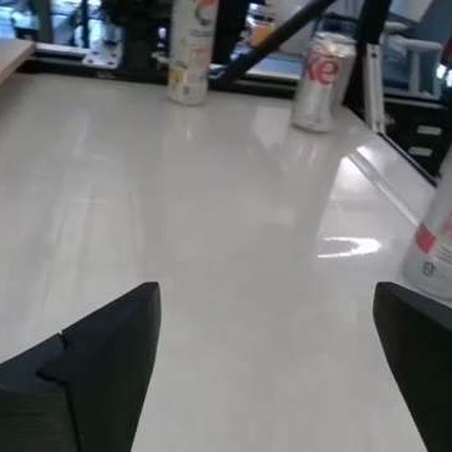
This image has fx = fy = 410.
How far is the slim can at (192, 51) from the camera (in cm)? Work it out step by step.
Actual span ≈ 5.3 cm
Endpoints: (171, 49), (211, 53)
Span in the image = sqrt((211 - 171)^2 + (53 - 49)^2) = 40 px
Depth = focal length * actual span / span in the image = 410 * 5.3 / 40 = 54.3 cm
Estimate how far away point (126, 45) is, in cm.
61.2
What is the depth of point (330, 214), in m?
0.404
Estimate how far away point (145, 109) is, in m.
0.548
